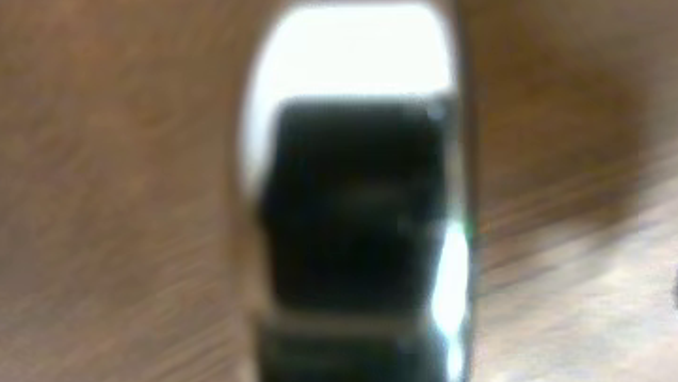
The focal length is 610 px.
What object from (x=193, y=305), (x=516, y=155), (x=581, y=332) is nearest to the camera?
(x=193, y=305)

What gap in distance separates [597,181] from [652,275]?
2.29 inches

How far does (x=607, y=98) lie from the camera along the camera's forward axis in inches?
9.14

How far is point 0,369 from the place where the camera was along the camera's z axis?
187mm

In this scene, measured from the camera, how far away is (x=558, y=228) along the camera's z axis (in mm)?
239

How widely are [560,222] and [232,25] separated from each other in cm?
14.6

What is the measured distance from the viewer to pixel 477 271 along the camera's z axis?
0.231m

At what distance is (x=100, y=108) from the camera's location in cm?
17.8

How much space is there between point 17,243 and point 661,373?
0.270 meters

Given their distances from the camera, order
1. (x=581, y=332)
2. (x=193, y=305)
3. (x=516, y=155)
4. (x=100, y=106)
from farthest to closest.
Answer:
(x=581, y=332), (x=516, y=155), (x=193, y=305), (x=100, y=106)

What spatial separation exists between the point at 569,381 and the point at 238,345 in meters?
0.145

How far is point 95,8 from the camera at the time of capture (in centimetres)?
17.2

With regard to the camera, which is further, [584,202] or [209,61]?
[584,202]

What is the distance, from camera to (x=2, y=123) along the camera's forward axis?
0.172 meters

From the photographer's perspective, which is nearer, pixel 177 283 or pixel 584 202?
pixel 177 283

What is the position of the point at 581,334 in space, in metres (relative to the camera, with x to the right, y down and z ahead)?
(0.103, 0.061, 0.256)

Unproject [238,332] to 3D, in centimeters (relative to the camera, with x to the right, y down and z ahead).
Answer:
(-3.2, 4.6, 20.7)

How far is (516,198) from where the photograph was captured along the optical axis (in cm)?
23.0

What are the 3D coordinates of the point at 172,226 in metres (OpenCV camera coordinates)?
(-0.050, 0.010, 0.192)

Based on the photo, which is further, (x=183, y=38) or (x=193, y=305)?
(x=193, y=305)

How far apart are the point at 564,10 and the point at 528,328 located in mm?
126

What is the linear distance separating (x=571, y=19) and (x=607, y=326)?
134mm

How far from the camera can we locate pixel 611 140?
23.7cm
